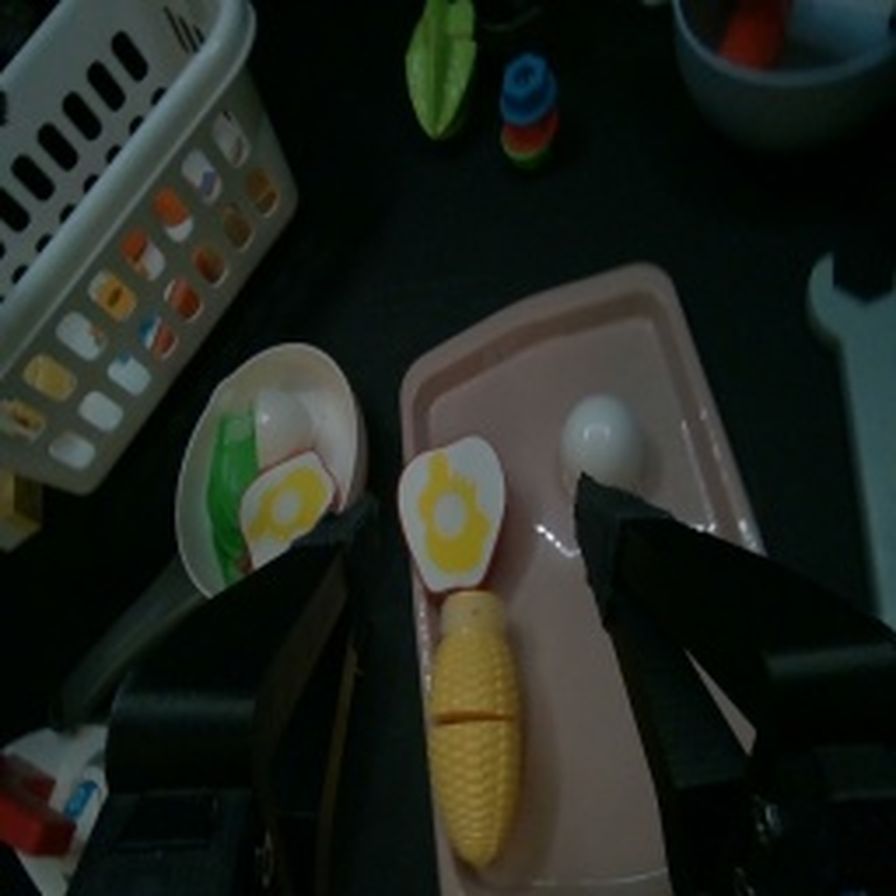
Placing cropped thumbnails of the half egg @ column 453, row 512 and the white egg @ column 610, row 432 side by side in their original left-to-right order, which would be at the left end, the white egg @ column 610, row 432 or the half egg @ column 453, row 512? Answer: the half egg
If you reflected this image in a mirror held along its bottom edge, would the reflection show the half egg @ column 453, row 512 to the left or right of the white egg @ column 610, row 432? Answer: left
